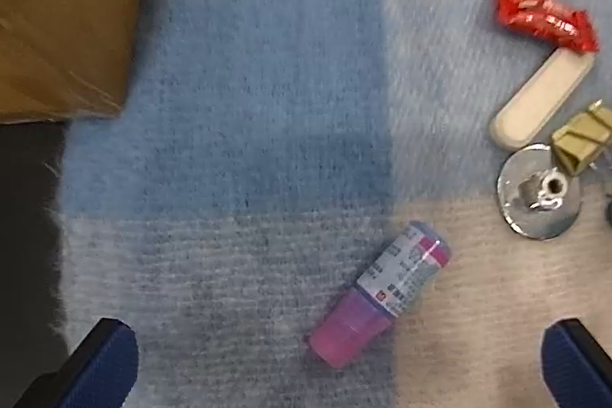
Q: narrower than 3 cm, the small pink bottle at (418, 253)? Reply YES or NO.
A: YES
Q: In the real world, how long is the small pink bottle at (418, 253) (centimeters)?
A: about 5.8 cm
